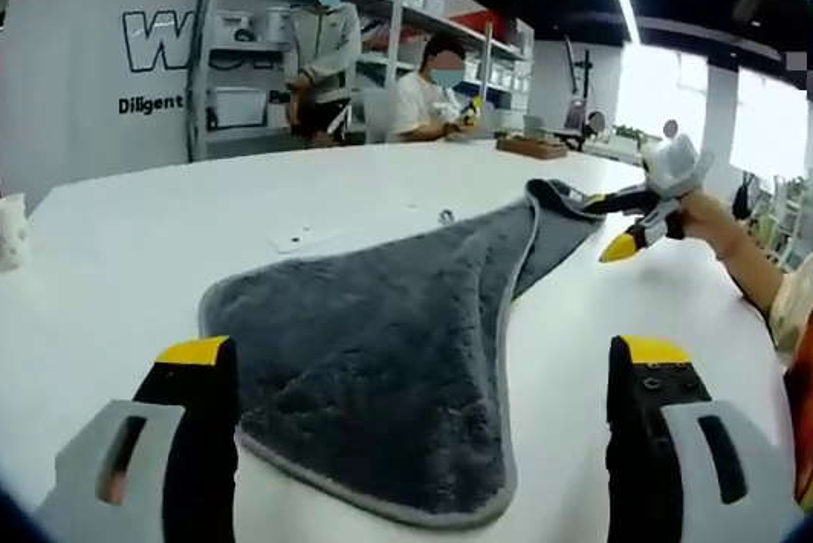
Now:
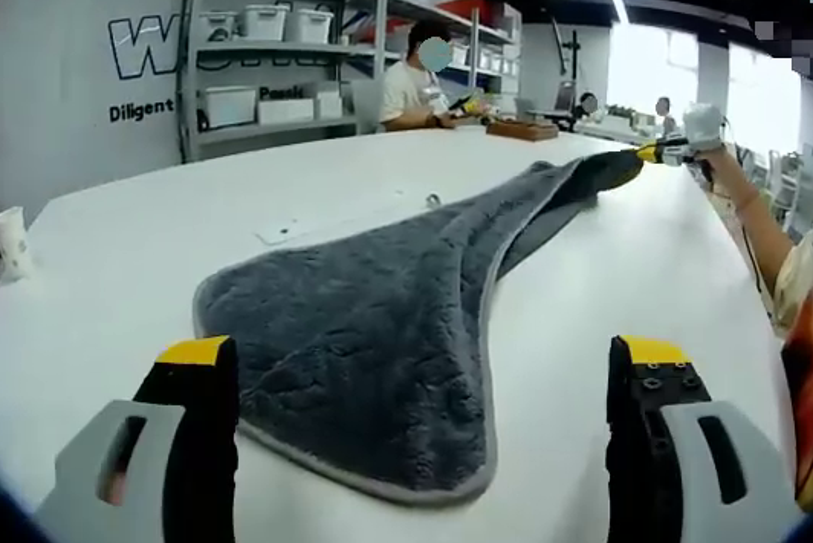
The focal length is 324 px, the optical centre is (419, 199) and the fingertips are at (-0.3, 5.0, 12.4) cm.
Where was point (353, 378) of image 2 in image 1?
[370, 400]
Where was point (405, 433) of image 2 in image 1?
[424, 457]
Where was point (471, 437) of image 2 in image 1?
[490, 461]
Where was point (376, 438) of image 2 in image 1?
[393, 461]
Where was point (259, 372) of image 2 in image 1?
[270, 389]
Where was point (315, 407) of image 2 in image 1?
[330, 429]
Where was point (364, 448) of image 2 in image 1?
[380, 472]
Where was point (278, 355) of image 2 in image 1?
[291, 373]
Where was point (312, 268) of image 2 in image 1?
[325, 281]
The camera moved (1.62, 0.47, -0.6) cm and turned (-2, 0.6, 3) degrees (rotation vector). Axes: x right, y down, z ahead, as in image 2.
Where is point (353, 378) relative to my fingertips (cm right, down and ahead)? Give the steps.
In image 1: (370, 400)
Lens distortion: too large to triangulate
Depth by eye ≈ 17.8 cm
Right of the camera ≈ -4.1 cm
Down from the camera ≈ 11.2 cm
Offset = (right, down, depth) − fingertips = (-4.1, 11.2, 17.8) − (-0.3, 5.0, 12.4) = (-3.8, 6.2, 5.4) cm
Would the fingertips close on that exact spot? no
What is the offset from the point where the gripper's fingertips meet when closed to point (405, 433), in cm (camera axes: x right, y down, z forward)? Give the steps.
In image 1: (424, 457)
Lens distortion: too large to triangulate
Depth by eye ≈ 14.4 cm
Right of the camera ≈ -0.7 cm
Down from the camera ≈ 12.9 cm
Offset = (right, down, depth) − fingertips = (-0.7, 12.9, 14.4) − (-0.3, 5.0, 12.4) = (-0.4, 7.9, 2.0) cm
Would the fingertips close on that exact spot? no
